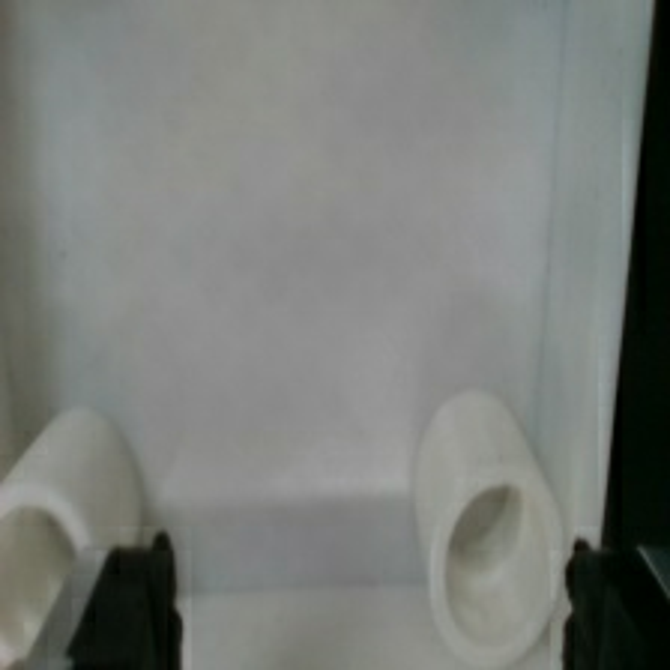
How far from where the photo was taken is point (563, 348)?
14.5 centimetres

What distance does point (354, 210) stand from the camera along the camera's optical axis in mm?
139

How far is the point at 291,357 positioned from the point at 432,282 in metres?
0.045

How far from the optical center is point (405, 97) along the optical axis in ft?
0.439

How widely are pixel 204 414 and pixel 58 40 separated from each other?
7.1 centimetres

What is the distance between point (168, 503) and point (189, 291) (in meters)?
0.041

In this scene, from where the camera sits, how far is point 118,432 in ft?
0.488

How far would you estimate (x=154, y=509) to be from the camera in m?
0.153

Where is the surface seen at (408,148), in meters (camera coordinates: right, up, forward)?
(0.020, 0.029, 0.136)

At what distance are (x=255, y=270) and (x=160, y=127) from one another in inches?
1.37

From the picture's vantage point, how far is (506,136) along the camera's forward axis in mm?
136

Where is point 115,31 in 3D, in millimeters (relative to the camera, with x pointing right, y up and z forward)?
(-61, 46, 129)

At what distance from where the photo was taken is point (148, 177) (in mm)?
136

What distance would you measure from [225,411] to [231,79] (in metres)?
0.057

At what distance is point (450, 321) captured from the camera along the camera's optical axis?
0.476 feet

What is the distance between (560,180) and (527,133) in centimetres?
1.3

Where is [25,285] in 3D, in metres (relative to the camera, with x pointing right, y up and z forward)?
(-0.093, 0.007, 0.140)

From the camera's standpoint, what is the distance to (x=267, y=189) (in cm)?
13.7
